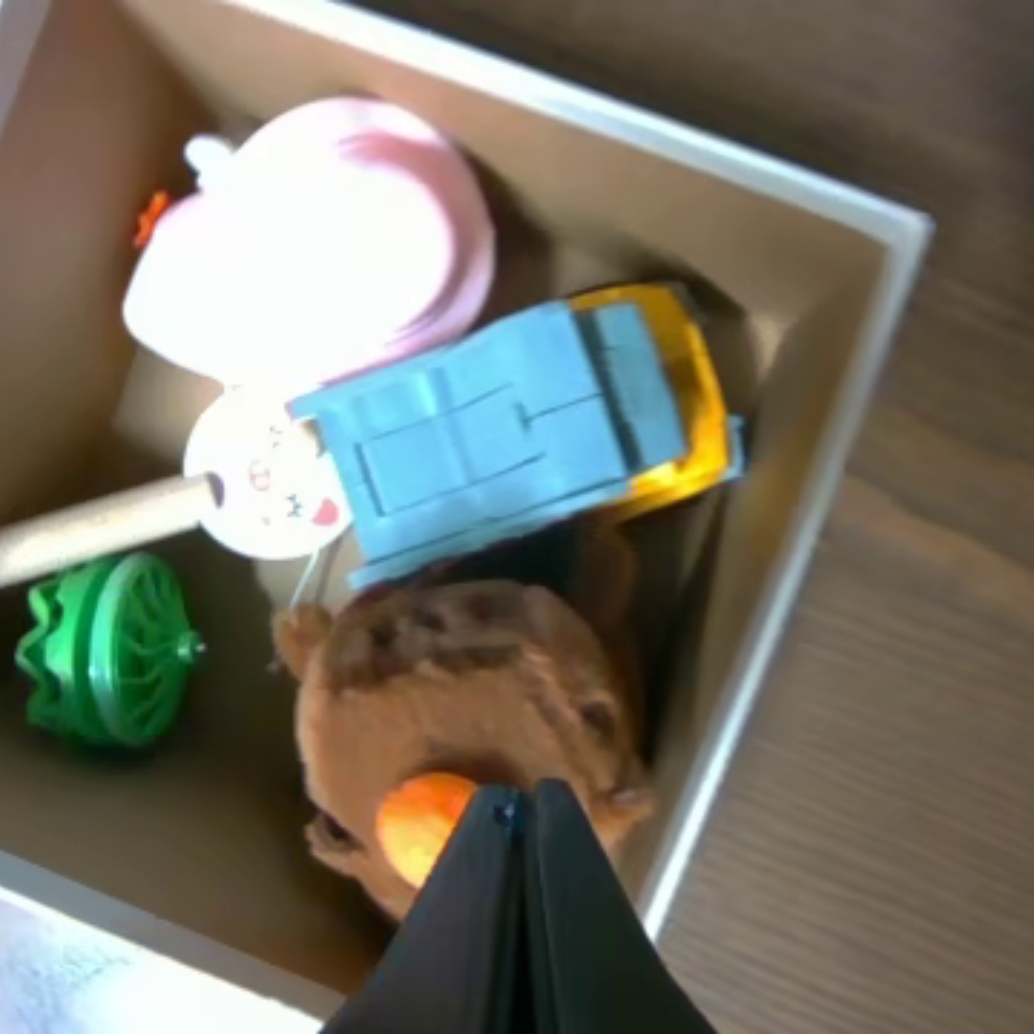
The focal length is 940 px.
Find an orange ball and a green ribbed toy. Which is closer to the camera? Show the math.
Orange ball: pixel (423, 805), depth: about 16.8 cm
Green ribbed toy: pixel (110, 647), depth: about 23.0 cm
Comparison: 16.8 < 23.0
Closer to the camera: orange ball
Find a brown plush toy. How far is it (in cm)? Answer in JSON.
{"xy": [469, 685], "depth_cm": 17.5}
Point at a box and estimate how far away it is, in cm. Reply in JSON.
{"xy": [10, 415], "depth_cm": 23.0}
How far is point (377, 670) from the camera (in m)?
0.179
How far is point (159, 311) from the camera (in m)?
0.231
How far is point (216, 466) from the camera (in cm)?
25.3
